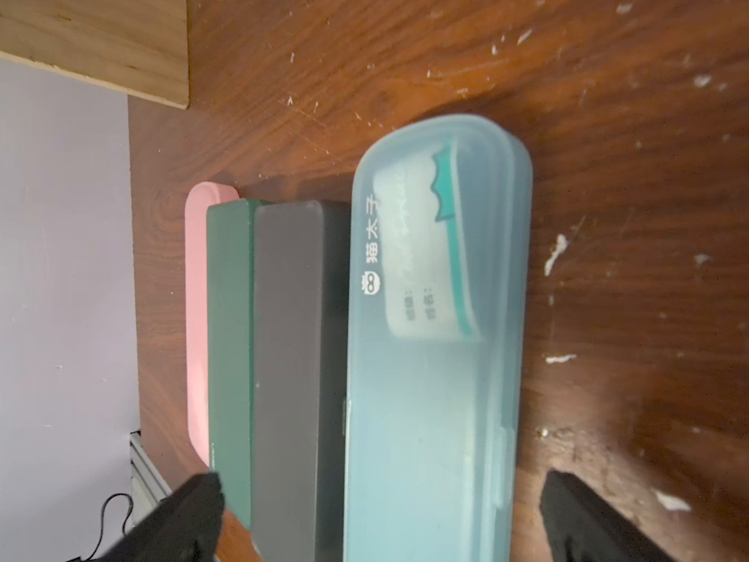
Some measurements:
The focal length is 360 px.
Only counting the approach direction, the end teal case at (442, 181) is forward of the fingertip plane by 69 millimetres.
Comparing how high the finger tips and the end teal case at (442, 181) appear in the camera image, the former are lower.
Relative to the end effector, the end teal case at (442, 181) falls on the right.
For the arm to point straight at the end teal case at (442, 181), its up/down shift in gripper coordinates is 62 millimetres up.
